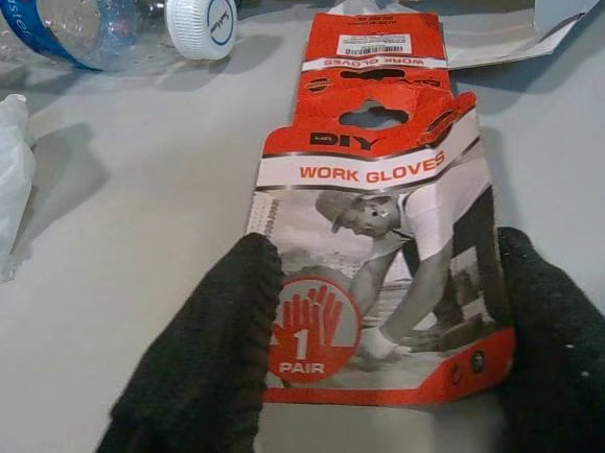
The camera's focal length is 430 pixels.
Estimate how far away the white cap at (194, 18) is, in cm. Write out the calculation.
True size ≈ 2.8 cm
Edge pixels: (164, 18), (236, 18)
Apparent size = 236 − 164 = 72 px
Distance = focal length × true size ÷ apparent size = 430 × 2.8 ÷ 72 = 16.7 cm
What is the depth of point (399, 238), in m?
0.104
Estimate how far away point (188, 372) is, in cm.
6.0
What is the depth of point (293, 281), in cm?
10.1
